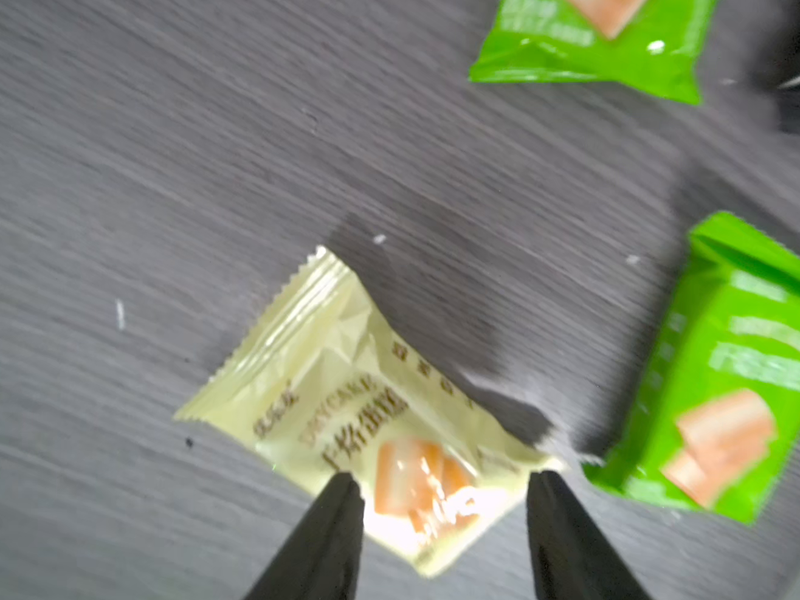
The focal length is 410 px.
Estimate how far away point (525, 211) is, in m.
0.106
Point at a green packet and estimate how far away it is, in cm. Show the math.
Position in the image: (752, 334)
Endpoints: (667, 506), (785, 248)
Span in pixels = √((785 - 667)² + (506 - 248)²) = 284 px
Actual span ≈ 7.2 cm
Depth = focal length × actual span / span in pixels = 410 × 7.2 / 284 = 10.4 cm
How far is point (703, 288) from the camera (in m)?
0.106
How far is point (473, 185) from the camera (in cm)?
10.4
